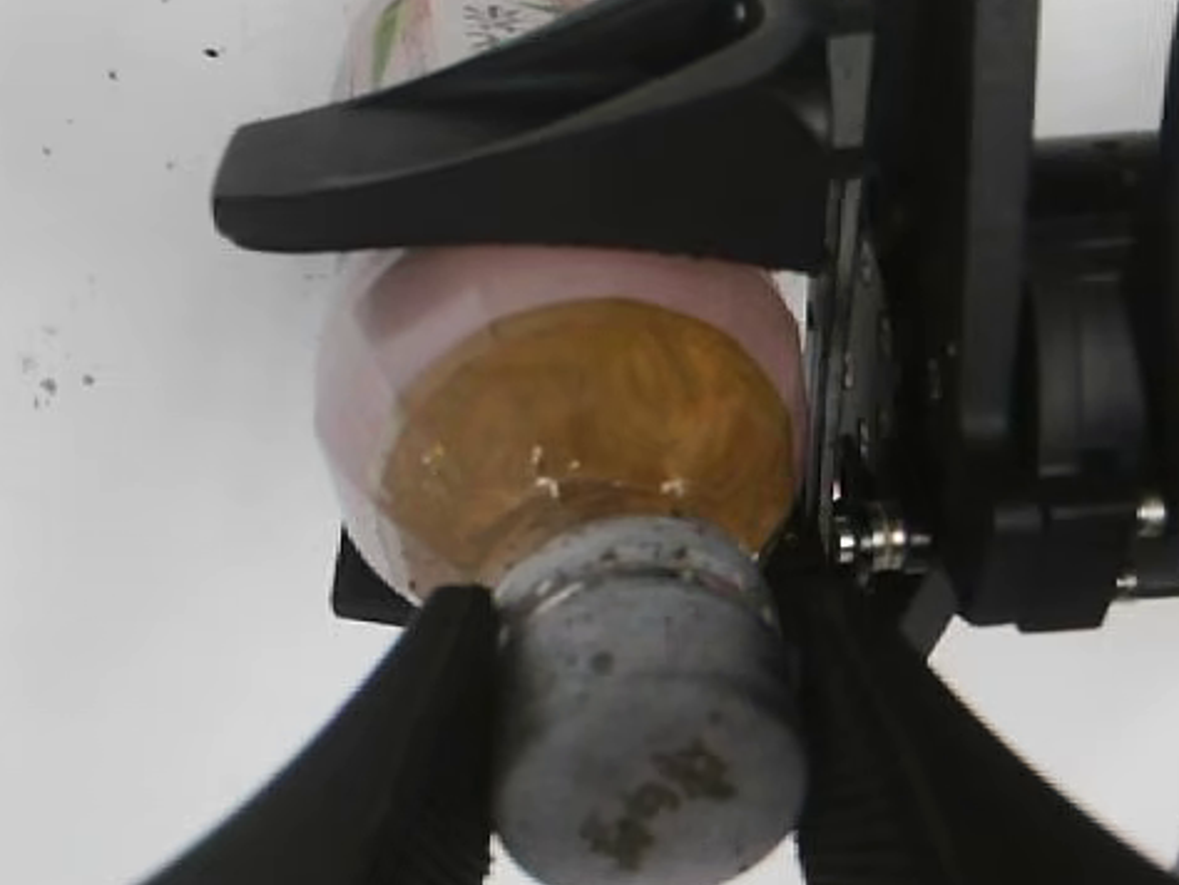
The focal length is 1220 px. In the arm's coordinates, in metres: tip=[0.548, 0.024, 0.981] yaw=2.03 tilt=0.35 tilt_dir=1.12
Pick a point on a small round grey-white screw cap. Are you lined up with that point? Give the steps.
Small round grey-white screw cap: at (640, 739)
Where the gripper would land: (653, 688)
Error right in the picture ≈ -0.005 m
Error up in the picture ≈ 0.012 m, ignoring height (the point only appears below the landing spot because of the viewpoint)
Picture right, in the arm's axes = (cos(yaw), sin(yaw)) = (cos(2.03), sin(2.03)) = (-0.443, 0.896)
Picture up, in the arm's axes = (-sin(yaw), cos(yaw)) = (-0.896, -0.443)
Move = error right × picture right + error up × picture up = -0.005 × (-0.443, 0.896) + 0.012 × (-0.896, -0.443) = (-0.009, -0.010) m
Target = tip + move = (0.548, 0.024) + (-0.009, -0.010) = (0.539, 0.014) m
Distance to move = √((-0.009)² + (-0.010)²) = 0.013 m
Lined up (within 0.02 m)? 0.013 < 0.02, so yes
